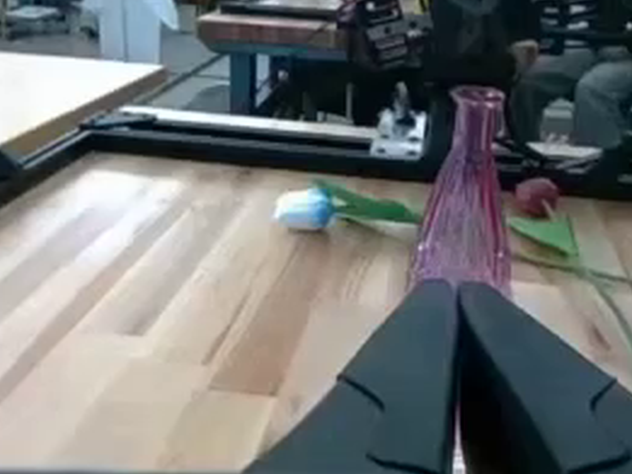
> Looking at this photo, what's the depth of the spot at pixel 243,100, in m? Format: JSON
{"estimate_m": 1.962}
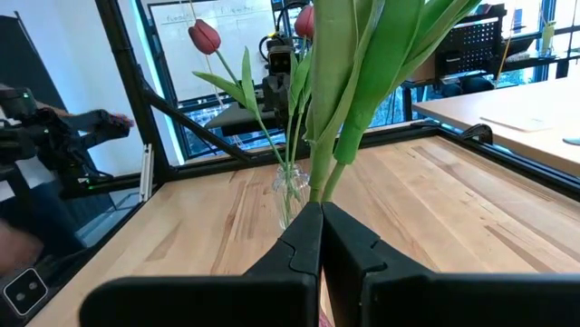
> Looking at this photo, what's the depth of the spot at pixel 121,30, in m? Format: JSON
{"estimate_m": 0.655}
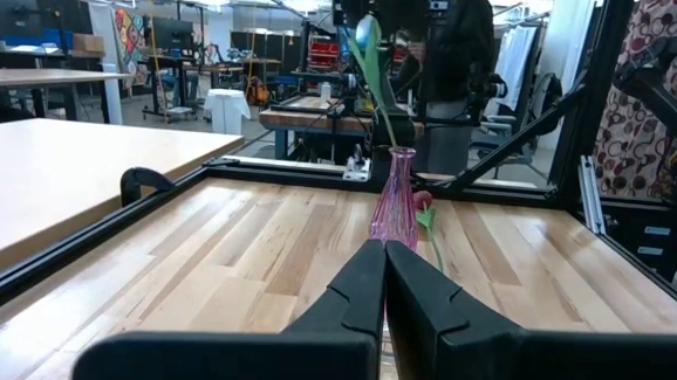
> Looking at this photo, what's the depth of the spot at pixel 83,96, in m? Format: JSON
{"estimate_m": 3.684}
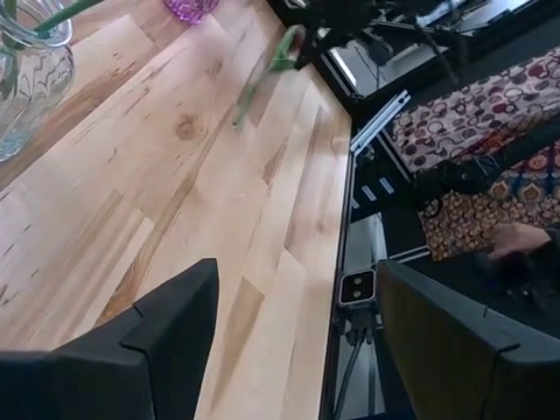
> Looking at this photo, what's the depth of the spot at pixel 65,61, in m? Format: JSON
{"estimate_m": 0.191}
